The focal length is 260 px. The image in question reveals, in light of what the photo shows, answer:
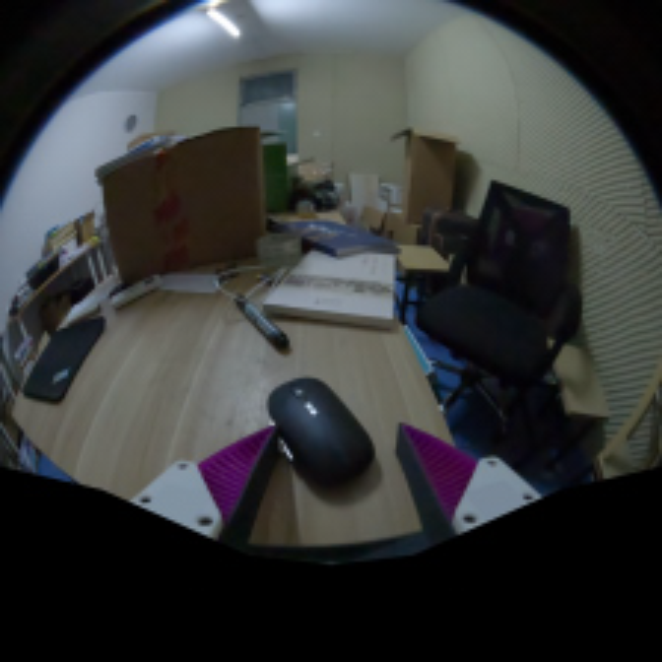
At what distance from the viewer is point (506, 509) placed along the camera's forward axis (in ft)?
0.180

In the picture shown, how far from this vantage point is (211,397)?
0.233 m

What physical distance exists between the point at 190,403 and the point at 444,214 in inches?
67.85

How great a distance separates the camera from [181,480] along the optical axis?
0.080 metres

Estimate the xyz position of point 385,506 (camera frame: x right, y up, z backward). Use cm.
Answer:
(3.9, -12.6, -14.9)

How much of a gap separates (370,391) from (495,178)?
184.4cm

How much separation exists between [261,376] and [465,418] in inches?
42.81

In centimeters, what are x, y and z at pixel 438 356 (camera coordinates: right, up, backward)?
(63.1, -15.1, -142.6)

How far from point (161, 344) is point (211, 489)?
29.3 cm

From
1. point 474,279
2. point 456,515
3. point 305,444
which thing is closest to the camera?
point 456,515

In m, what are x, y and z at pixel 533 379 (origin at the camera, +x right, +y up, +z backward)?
(0.613, -0.150, -0.591)

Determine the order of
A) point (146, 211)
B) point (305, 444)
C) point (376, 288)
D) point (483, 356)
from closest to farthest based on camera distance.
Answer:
point (305, 444) → point (376, 288) → point (146, 211) → point (483, 356)

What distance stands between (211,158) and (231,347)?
16.12 inches

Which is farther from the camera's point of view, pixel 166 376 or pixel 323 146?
pixel 323 146

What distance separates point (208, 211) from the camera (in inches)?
18.36

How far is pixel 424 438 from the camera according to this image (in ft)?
0.417

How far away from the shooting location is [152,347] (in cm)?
29.6

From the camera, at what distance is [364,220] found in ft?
9.739

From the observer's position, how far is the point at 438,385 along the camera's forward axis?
119.6 centimetres

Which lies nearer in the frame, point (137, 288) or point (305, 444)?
point (305, 444)

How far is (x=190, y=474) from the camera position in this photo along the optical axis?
8.6cm

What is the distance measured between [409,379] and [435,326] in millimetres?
640

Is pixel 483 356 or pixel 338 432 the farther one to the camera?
pixel 483 356
